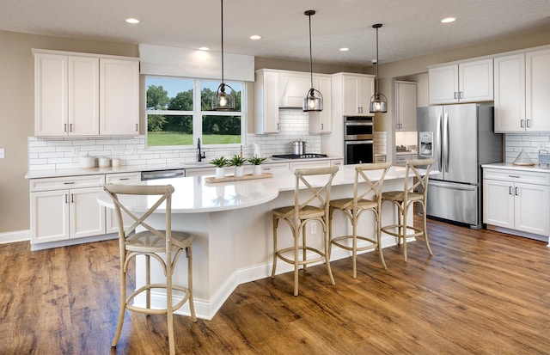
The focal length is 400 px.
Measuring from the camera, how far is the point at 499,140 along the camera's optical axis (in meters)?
5.68

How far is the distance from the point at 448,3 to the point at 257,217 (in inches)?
116

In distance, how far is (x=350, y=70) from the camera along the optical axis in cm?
778

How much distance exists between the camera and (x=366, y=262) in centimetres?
407

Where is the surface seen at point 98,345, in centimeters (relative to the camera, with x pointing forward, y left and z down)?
(248, 110, 105)

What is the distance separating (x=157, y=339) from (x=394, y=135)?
19.7 feet

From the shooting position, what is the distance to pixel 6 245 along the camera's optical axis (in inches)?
192

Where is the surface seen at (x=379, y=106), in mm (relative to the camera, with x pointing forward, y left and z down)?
(4598, -1209, -826)

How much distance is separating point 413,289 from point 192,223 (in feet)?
6.32

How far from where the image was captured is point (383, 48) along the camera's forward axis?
20.1 ft

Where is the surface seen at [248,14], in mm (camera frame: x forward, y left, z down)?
(4297, 284, -1768)

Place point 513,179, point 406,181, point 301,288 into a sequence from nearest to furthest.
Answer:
1. point 301,288
2. point 406,181
3. point 513,179

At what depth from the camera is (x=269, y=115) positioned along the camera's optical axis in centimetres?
648

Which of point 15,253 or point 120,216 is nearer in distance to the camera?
point 120,216

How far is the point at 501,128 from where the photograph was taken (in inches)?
214

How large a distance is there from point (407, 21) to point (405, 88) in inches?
134

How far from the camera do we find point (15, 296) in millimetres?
3270

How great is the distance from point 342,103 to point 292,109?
34.2 inches

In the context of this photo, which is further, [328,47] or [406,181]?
[328,47]

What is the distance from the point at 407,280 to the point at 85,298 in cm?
275

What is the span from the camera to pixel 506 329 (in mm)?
2623

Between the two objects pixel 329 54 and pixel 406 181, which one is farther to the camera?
pixel 329 54

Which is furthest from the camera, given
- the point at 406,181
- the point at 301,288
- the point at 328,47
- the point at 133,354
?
the point at 328,47
